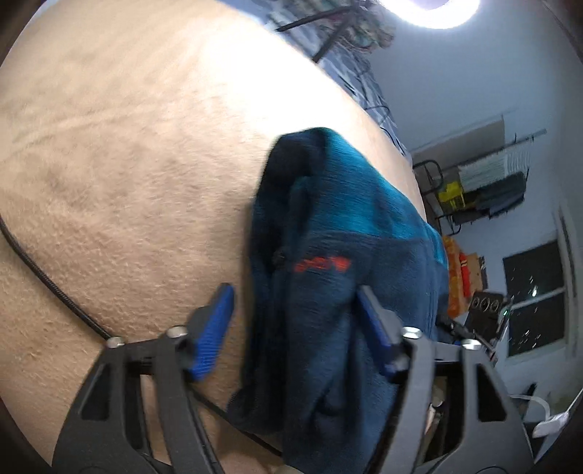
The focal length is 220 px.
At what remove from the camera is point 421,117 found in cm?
158.5

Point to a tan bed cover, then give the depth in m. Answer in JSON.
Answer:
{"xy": [109, 145], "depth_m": 0.090}

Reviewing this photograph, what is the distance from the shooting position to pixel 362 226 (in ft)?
0.394

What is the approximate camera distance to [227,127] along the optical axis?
0.158 meters

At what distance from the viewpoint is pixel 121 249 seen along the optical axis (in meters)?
0.089

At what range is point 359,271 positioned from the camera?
11.3 centimetres

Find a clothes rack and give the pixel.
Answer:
(491, 175)

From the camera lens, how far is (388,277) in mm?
120

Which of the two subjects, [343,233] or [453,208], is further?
[453,208]

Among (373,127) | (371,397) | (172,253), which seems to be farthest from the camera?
(373,127)

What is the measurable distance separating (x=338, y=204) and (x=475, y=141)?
2596 mm

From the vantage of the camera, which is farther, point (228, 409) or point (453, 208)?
point (453, 208)

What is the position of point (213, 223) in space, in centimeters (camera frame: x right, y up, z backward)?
(-4.9, 0.5, -13.2)

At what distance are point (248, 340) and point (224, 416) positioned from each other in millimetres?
56

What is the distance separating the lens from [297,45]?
1.195 ft

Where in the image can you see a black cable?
(43,276)

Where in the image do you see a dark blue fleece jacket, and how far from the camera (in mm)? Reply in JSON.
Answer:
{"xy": [338, 226], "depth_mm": 116}

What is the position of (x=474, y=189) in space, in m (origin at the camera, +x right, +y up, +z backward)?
(1.954, 0.443, -1.810)

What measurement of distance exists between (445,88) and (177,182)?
2033 millimetres

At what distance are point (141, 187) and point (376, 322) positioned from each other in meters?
0.135

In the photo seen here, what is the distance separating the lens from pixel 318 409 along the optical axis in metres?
0.082
